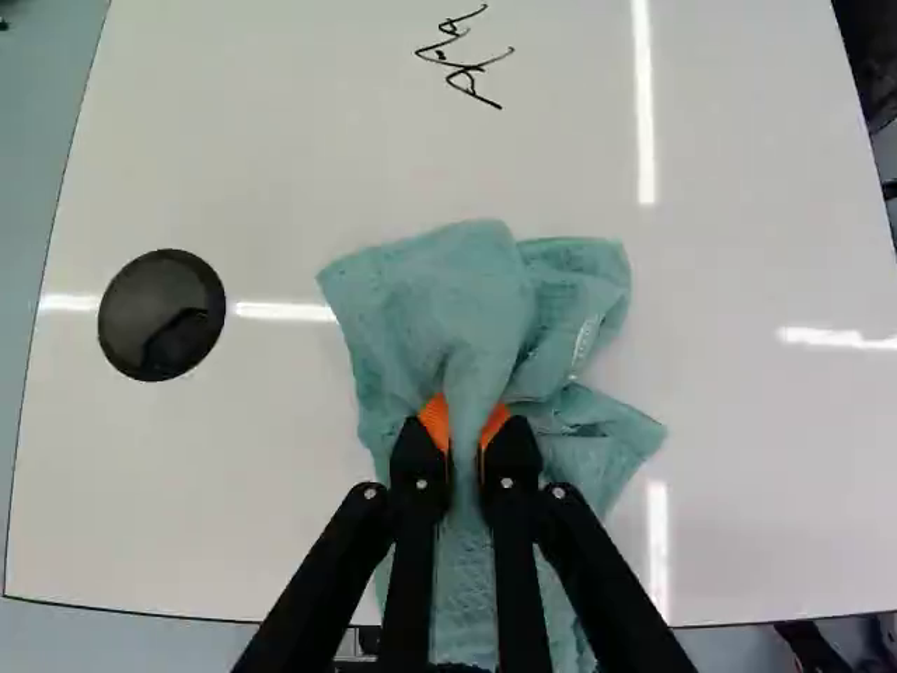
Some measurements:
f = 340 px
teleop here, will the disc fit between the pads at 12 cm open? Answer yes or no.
yes
